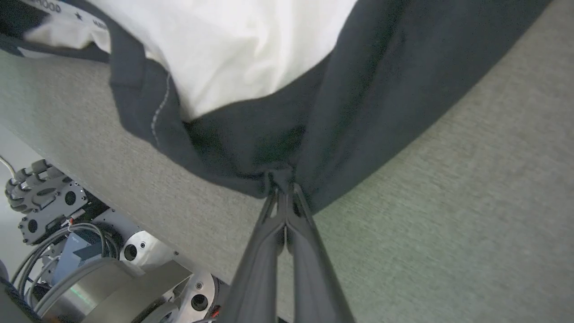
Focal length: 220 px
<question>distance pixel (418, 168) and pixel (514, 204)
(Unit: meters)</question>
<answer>0.040</answer>
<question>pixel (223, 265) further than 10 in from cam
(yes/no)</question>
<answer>no</answer>
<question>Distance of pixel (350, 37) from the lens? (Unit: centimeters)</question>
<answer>8.8</answer>
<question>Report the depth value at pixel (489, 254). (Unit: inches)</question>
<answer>3.7</answer>
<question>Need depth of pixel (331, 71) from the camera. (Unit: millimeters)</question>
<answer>93</answer>
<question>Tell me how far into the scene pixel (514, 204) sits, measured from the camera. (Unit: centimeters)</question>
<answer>8.8</answer>
